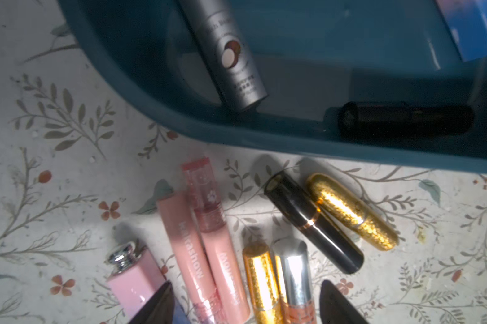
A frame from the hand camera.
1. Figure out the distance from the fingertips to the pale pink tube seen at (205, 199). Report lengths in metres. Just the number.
0.05
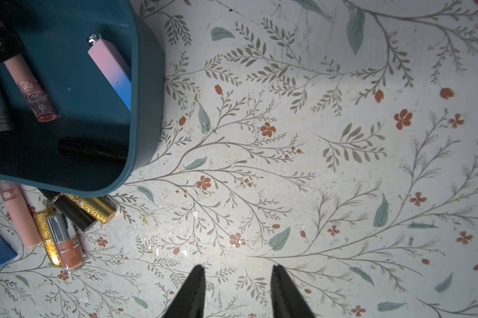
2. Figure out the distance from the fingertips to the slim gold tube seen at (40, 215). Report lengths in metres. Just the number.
0.29
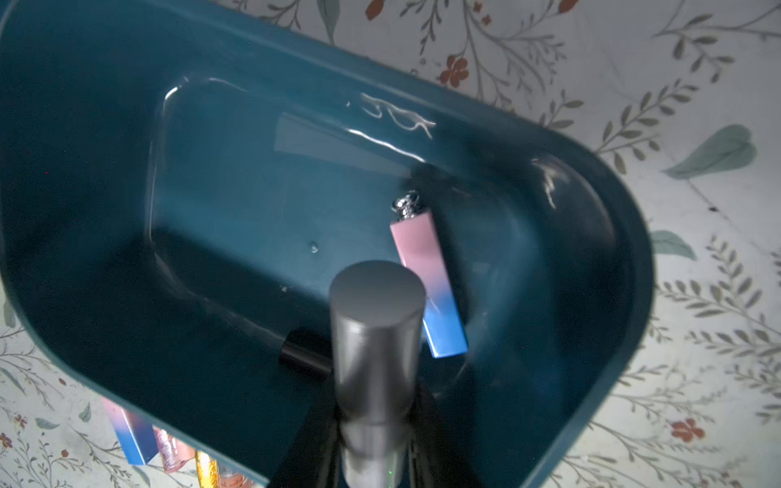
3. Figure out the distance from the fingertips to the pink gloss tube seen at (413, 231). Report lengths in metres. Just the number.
0.06
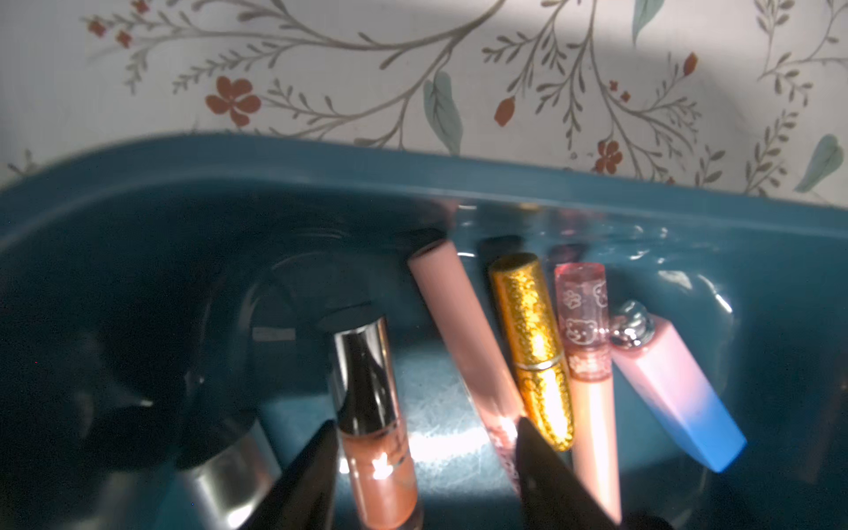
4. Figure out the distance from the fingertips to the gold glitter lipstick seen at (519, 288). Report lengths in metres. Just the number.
0.05
